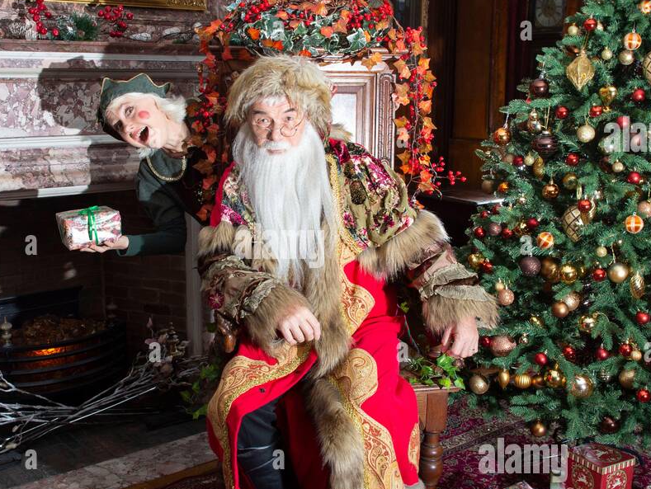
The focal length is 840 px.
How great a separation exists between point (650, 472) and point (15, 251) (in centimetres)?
319

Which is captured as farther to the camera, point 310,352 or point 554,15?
point 554,15

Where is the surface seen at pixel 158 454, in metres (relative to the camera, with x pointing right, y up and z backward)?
(-0.75, -0.95, -3.72)

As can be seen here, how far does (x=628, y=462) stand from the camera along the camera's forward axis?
3136 millimetres

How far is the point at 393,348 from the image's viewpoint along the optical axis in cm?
272

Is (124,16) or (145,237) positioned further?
(124,16)

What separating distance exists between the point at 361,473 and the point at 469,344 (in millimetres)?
551

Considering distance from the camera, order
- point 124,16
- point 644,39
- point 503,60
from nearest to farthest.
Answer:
point 644,39 < point 124,16 < point 503,60

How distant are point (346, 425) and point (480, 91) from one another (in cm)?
379

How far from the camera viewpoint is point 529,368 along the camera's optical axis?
3417mm

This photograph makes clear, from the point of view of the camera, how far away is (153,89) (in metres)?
3.15

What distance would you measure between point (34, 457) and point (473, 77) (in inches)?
149

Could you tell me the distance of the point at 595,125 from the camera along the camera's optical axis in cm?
330

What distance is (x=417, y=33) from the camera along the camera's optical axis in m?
3.91

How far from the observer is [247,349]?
259cm

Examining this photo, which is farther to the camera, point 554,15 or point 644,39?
point 554,15

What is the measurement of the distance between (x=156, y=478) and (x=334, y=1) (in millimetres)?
2154

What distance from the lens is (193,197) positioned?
3.18 m

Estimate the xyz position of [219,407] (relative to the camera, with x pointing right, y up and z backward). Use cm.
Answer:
(-32, -49, -251)

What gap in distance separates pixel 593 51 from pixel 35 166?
2.33 m

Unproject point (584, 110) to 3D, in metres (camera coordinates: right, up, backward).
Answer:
(0.97, 0.50, -3.24)

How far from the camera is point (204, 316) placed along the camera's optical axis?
4.35m

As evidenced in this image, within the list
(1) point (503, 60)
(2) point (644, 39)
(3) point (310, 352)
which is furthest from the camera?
(1) point (503, 60)
